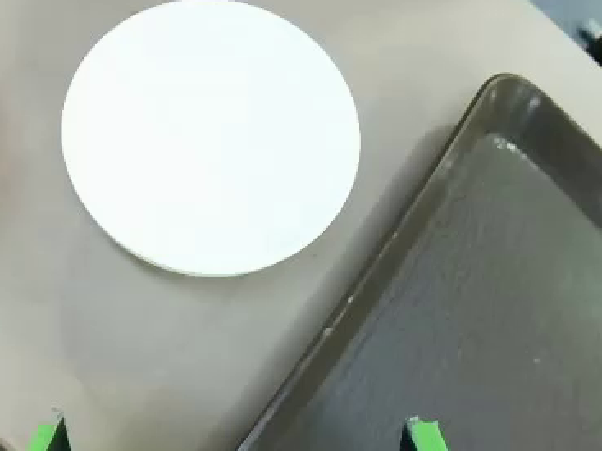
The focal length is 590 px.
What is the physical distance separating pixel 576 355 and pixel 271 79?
205 millimetres

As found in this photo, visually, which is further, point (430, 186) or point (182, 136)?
point (430, 186)

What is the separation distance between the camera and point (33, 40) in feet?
0.846

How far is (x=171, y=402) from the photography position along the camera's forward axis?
23.4 cm

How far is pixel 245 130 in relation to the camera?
217mm

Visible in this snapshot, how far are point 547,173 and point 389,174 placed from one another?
9.4 centimetres

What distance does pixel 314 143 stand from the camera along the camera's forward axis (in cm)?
22.3

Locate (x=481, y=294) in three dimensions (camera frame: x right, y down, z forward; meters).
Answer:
(0.087, 0.032, 0.277)

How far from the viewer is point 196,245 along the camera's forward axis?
0.661ft

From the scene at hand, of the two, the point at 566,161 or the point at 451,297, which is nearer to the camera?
the point at 451,297

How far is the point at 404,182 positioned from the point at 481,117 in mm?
52

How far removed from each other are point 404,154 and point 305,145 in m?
0.083

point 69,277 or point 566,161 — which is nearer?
point 69,277

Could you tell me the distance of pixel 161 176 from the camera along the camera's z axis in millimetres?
205

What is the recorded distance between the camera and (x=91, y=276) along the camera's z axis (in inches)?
9.40

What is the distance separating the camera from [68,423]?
22.2 centimetres

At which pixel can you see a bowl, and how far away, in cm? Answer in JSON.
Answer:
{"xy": [209, 133], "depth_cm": 21.4}

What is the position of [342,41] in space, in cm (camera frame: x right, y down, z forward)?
(2.3, -9.4, 29.7)
